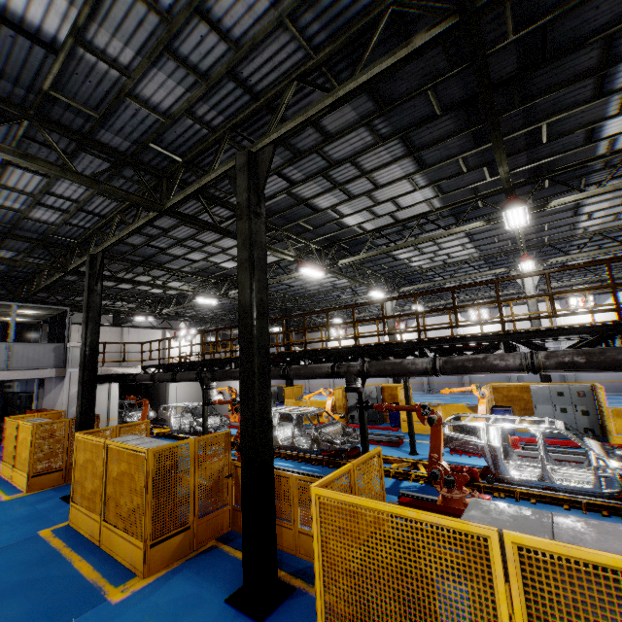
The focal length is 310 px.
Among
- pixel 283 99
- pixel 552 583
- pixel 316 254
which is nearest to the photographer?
pixel 552 583

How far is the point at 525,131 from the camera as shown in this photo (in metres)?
7.84

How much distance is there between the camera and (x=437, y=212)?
38.0 feet

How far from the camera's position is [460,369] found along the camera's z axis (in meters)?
7.41

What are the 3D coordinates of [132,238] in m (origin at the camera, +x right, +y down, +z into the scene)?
(-7.29, -2.96, 12.71)

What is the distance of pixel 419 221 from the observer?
11969 mm

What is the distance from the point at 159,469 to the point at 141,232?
933 cm

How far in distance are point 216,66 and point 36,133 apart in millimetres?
4668

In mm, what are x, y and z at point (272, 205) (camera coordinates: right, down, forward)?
(-1325, -3640, 10734)

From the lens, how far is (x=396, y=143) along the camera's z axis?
8000 mm

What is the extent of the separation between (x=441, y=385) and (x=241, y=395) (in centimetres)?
3101

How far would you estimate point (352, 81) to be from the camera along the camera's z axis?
5.02 meters

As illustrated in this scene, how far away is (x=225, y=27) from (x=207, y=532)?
9685mm

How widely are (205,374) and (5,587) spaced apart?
8.01 metres

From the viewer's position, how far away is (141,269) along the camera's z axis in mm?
16562

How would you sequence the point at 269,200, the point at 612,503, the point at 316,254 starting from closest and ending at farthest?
the point at 612,503 → the point at 269,200 → the point at 316,254

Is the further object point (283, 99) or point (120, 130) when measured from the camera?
point (120, 130)

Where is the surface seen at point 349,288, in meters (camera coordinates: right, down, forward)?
(2.89, -1.72, 23.38)

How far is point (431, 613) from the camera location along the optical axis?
3898 millimetres

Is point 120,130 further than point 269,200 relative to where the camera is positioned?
No

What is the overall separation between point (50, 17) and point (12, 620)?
30.9ft

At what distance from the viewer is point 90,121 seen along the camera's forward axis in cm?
678

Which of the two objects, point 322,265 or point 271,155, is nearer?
point 271,155
